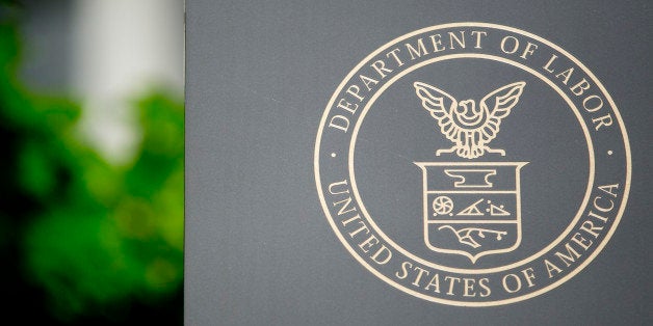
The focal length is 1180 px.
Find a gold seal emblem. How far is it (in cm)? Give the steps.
Location: (473, 163)
Edge pixels: (317, 151), (629, 179)
Size in the image = sqrt((629 - 317)^2 + (179 - 151)^2) = 313 px
True size ≈ 44.5 cm
Depth = focal length * true size / size in the image = 1180 * 44.5 / 313 = 167.8 cm
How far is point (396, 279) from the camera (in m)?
1.665
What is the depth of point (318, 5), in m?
1.685
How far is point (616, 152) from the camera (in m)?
1.663
